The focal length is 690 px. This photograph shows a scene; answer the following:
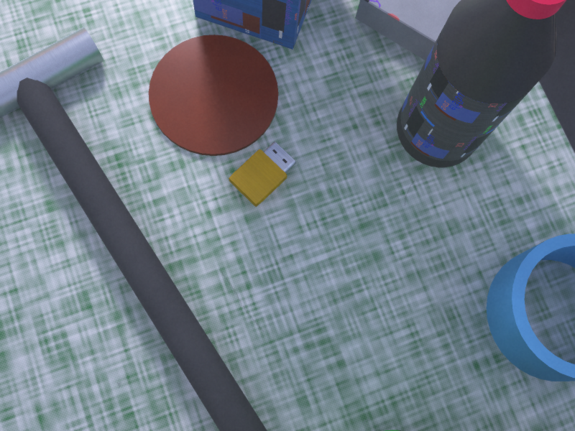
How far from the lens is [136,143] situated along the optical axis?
49.3cm

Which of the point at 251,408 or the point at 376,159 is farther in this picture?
the point at 376,159

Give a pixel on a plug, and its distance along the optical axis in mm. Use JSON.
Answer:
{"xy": [262, 173], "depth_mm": 483}

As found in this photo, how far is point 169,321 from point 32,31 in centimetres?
24.5

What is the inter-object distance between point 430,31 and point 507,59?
147mm

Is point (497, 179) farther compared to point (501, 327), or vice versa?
point (497, 179)

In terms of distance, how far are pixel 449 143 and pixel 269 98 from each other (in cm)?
13.6

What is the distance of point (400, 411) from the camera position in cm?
45.5

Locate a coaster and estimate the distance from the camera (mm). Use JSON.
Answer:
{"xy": [213, 95], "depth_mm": 501}

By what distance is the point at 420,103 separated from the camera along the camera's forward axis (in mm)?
442

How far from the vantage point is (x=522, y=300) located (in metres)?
0.429

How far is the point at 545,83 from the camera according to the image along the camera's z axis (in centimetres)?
128.7

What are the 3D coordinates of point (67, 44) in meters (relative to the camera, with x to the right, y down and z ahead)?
(-0.154, -0.120, 0.481)

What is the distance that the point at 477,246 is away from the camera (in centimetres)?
48.7

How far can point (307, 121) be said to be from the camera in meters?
0.504

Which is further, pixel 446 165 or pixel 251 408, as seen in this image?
pixel 446 165

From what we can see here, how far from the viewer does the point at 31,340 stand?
17.89 inches

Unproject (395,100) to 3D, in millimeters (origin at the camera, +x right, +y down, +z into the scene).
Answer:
(81, -85, 512)

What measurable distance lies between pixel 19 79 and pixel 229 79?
145mm
